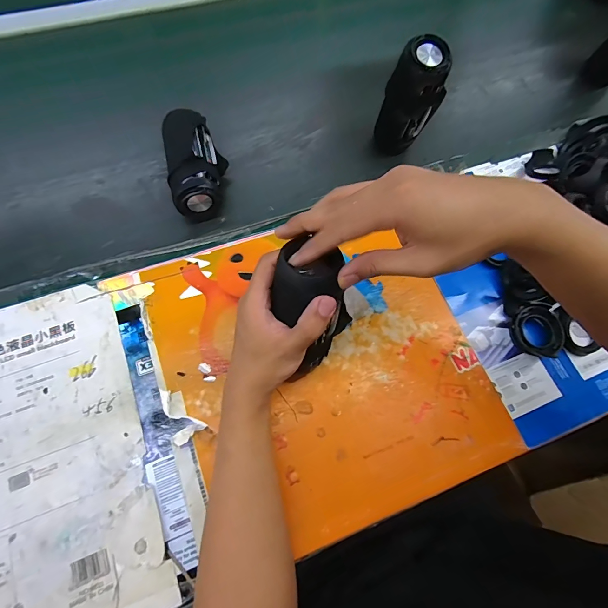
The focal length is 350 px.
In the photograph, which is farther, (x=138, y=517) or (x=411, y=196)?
(x=138, y=517)

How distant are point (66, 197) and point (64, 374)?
257 millimetres

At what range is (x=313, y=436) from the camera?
0.396m

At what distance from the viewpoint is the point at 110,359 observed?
41.0 centimetres

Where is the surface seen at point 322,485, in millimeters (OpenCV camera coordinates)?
(21, 200, 382)

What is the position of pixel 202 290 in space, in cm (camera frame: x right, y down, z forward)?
(-13.0, -1.7, 44.5)

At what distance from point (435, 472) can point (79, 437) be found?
0.397m

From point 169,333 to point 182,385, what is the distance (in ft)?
0.215

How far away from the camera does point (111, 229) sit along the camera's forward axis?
1.606ft

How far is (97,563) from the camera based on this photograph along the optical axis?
0.343 metres

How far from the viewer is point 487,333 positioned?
1.478ft

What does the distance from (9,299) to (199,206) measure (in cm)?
25.6

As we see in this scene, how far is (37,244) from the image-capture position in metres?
0.464

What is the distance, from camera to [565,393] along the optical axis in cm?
43.0

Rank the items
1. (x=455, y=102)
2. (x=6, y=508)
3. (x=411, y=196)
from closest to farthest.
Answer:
(x=411, y=196)
(x=6, y=508)
(x=455, y=102)

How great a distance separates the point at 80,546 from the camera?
0.348m

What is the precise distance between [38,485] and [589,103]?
3.361 feet

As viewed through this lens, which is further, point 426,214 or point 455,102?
point 455,102

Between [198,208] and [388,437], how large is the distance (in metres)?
0.379

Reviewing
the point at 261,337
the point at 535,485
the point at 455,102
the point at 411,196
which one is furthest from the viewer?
the point at 535,485

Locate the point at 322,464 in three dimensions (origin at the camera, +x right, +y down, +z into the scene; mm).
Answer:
(21, 179, 388)

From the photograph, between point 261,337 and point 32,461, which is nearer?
point 261,337

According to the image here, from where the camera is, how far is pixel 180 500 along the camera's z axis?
1.212 feet
